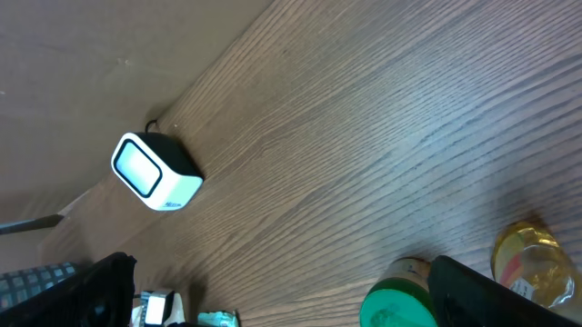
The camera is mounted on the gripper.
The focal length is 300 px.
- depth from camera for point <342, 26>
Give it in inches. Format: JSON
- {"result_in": 13.5}
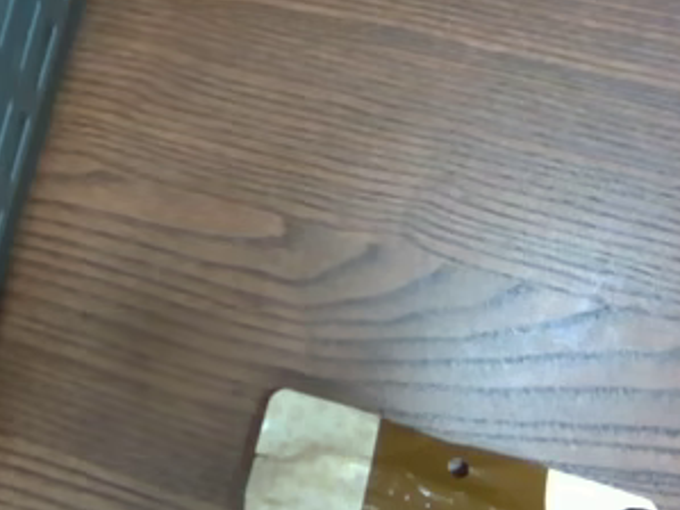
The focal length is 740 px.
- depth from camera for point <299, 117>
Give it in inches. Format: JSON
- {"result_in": 12.4}
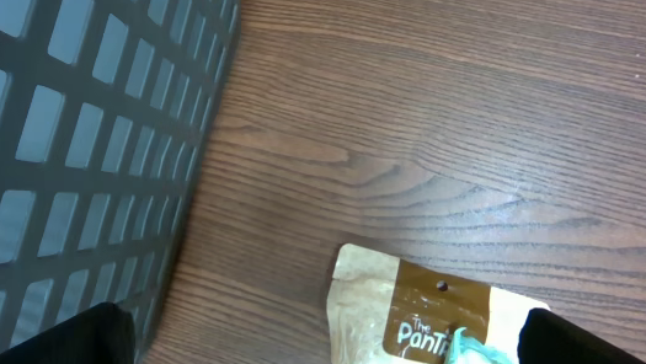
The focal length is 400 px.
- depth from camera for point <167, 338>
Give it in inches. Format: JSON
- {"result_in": 12.5}
